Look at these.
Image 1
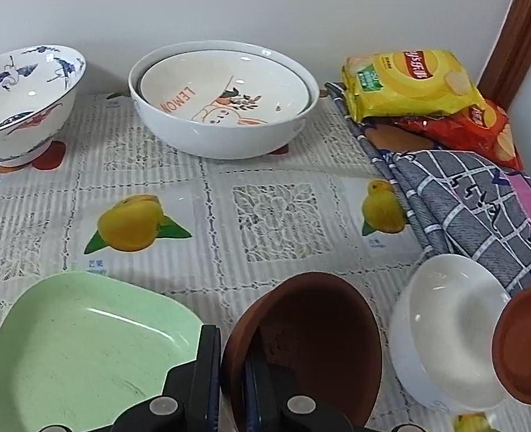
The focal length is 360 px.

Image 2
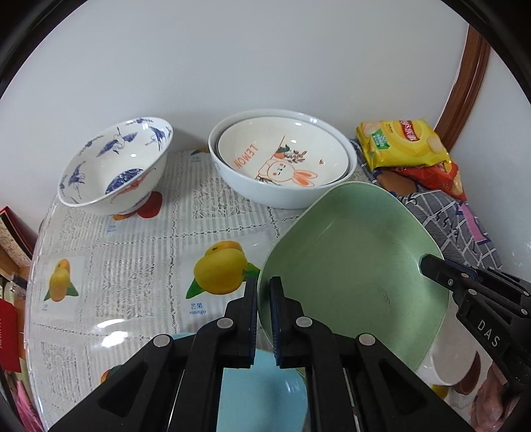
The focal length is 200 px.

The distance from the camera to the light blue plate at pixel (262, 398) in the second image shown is 5.2 inches.
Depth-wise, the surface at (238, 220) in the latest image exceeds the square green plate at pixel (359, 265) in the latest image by 3.9 inches.
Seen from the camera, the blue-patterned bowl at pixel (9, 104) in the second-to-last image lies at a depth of 13.0 inches.
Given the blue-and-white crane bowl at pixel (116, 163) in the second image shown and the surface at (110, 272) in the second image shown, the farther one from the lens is the blue-and-white crane bowl at pixel (116, 163) in the second image shown.
